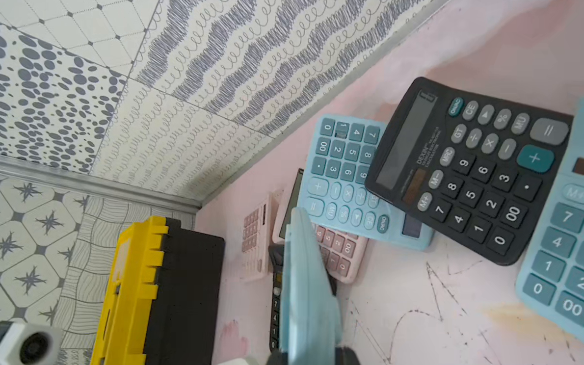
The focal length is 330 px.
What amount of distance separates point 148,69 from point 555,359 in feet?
1.88

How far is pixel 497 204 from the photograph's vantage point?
25.4 centimetres

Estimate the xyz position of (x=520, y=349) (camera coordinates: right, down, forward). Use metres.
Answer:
(0.172, 0.117, 0.239)

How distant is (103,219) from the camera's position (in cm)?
81.9

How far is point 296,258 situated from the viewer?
0.301 ft

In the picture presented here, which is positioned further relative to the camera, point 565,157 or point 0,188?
point 0,188

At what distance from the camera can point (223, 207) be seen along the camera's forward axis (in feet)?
2.52

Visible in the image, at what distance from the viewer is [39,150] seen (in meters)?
0.71

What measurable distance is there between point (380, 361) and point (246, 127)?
0.45 m

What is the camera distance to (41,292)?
0.70 metres

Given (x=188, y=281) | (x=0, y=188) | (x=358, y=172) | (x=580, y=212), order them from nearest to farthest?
(x=580, y=212)
(x=358, y=172)
(x=188, y=281)
(x=0, y=188)

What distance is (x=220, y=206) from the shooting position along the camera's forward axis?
0.78 m

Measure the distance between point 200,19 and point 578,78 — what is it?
0.42 meters

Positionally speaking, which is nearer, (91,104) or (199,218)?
(91,104)

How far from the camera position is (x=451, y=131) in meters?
0.29

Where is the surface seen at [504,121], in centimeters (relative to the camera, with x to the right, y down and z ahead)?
(17.7, -4.7, 26.5)

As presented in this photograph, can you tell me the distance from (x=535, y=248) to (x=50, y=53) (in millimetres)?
625

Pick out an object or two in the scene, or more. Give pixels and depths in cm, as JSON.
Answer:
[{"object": "loose black calculator", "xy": [468, 168], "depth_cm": 27.6}, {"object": "small blue calculator", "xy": [350, 178], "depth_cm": 35.6}]
